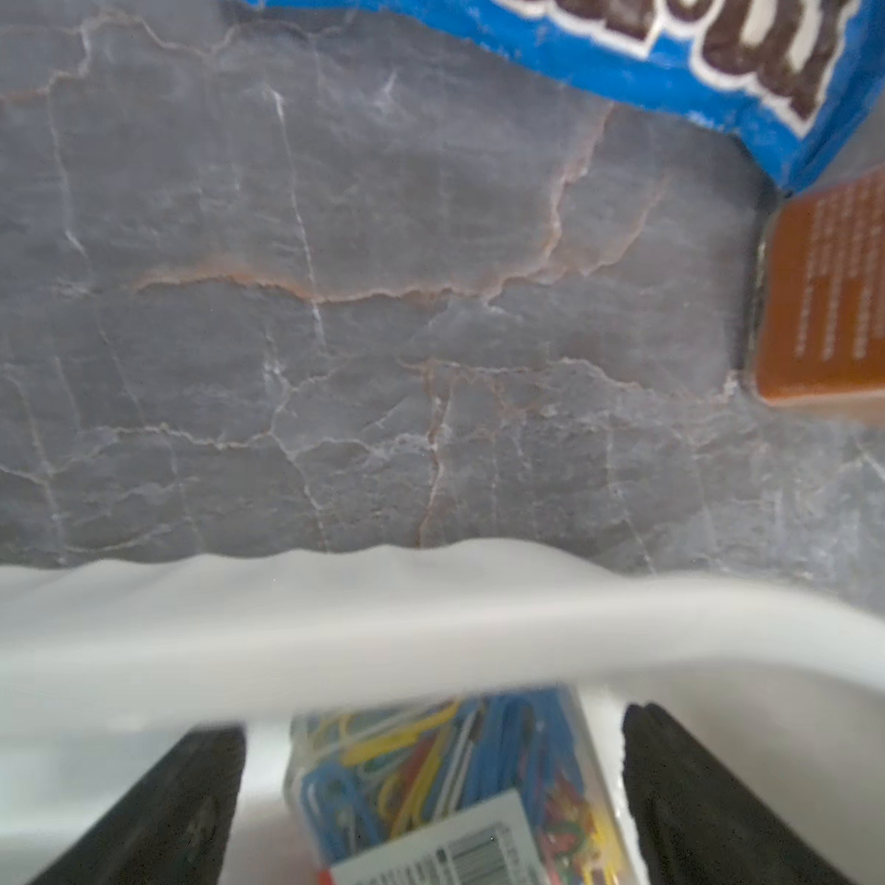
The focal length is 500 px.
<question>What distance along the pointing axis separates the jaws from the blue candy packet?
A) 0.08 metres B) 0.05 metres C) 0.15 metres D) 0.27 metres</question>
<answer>B</answer>
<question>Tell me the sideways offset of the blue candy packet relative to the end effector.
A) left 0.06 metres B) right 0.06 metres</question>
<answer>B</answer>
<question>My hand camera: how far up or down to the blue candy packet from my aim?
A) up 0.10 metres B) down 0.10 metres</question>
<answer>A</answer>
